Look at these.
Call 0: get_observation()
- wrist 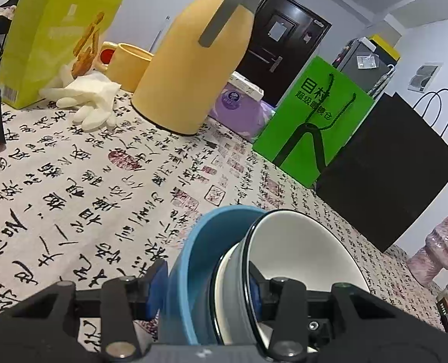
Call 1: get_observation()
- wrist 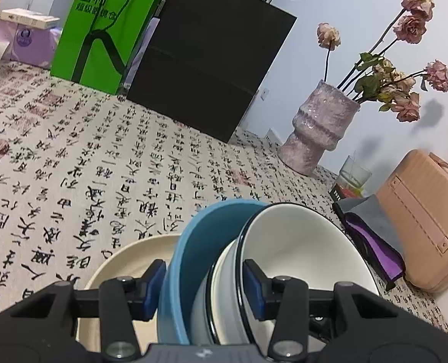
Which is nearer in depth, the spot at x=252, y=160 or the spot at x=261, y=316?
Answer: spot at x=261, y=316
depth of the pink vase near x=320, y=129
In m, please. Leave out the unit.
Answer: 0.700
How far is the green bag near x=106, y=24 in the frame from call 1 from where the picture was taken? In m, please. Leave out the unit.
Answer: 0.520
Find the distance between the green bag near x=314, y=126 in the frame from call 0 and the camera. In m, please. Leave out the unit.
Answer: 0.649
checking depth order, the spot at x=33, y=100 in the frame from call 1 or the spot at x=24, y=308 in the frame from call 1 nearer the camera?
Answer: spot at x=24, y=308 in the frame from call 1
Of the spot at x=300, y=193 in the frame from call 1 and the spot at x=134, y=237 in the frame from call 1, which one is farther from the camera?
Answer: spot at x=300, y=193 in the frame from call 1
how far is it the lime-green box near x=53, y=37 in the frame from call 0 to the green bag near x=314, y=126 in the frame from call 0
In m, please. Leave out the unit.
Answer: 0.564
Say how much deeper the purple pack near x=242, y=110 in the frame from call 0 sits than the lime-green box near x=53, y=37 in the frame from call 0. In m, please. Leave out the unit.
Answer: 0.400
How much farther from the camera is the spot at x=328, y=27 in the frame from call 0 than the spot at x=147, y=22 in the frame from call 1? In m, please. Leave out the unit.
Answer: 3.384
